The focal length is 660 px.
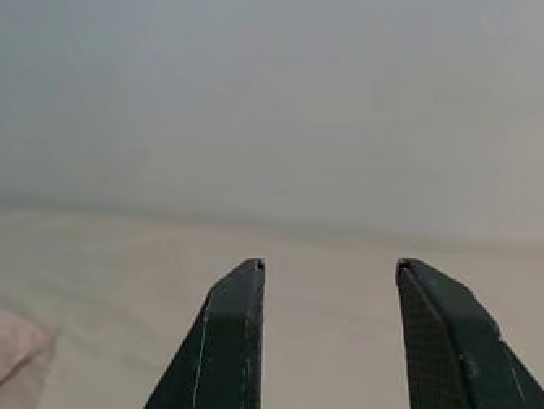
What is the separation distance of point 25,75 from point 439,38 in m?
0.540

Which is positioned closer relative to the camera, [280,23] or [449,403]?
[449,403]

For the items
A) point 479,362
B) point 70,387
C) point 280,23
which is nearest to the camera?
point 479,362

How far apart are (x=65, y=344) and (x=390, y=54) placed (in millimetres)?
529

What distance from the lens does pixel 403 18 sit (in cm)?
83.2

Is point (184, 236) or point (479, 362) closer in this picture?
point (479, 362)

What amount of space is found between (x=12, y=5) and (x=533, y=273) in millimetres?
775

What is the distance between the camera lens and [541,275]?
0.907 m

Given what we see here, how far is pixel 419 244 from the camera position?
95.0 cm

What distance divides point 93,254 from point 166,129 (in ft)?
0.633

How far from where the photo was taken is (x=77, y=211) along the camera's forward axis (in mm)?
928

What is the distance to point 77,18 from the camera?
82.7cm

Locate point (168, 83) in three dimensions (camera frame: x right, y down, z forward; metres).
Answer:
(-0.136, -0.159, 0.861)

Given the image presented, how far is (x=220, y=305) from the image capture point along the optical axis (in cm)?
8.9

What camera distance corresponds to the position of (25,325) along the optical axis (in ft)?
2.203

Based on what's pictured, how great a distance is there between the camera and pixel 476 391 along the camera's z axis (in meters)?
0.075

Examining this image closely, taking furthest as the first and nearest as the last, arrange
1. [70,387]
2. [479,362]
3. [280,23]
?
[280,23] → [70,387] → [479,362]

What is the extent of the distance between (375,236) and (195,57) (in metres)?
0.360

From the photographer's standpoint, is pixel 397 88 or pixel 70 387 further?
pixel 397 88

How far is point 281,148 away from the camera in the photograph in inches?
35.49

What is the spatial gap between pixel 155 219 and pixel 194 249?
0.319ft

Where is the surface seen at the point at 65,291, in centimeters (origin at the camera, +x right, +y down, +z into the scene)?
(-24.2, 10.2, 76.8)

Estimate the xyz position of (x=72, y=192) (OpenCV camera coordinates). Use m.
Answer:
(-0.283, -0.017, 0.928)
